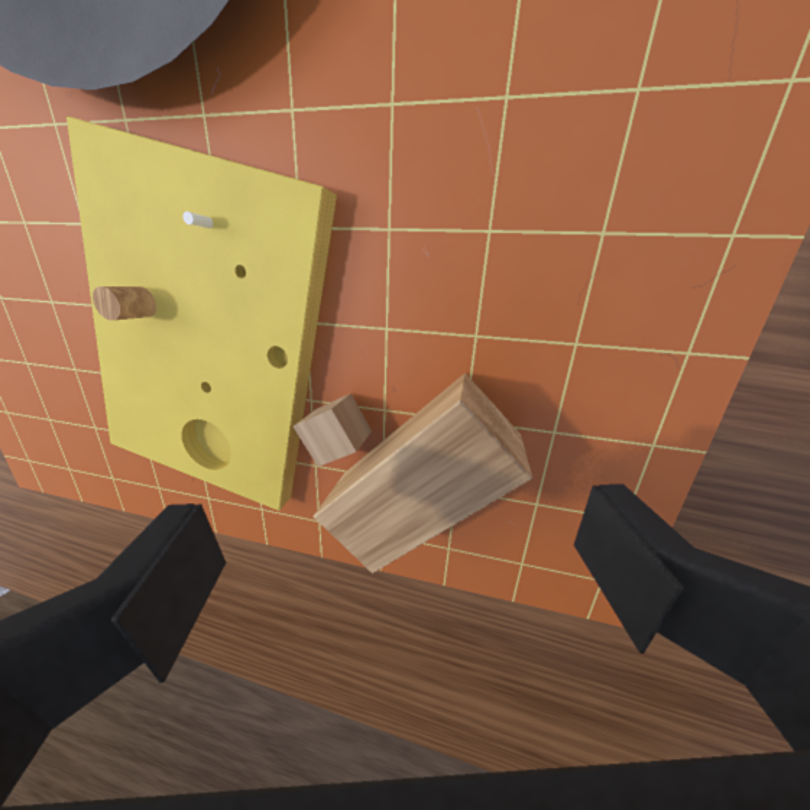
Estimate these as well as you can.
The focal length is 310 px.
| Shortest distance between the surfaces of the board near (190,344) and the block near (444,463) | 3.1 cm |
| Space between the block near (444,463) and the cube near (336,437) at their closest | 0.8 cm |
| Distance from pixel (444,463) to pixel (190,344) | 14.3 cm |
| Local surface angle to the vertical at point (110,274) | 90° |
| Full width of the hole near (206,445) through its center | 3.3 cm |
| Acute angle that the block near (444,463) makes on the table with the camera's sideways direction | 44° |
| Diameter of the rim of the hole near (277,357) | 1.1 cm |
